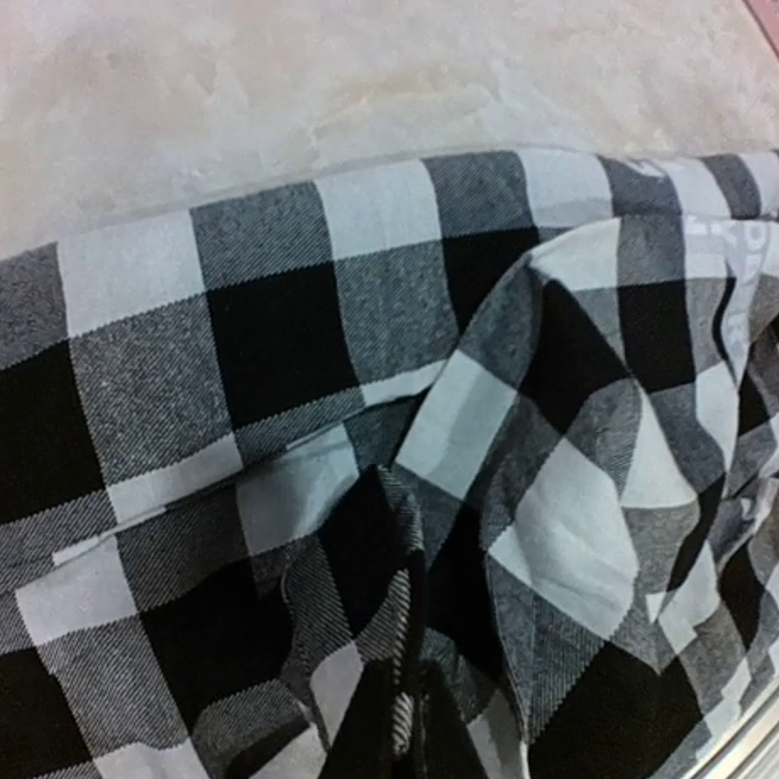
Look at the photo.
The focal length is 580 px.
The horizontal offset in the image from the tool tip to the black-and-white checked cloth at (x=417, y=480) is 0.4 cm to the right.
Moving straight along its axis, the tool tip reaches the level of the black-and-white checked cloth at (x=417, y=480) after 7.4 cm.
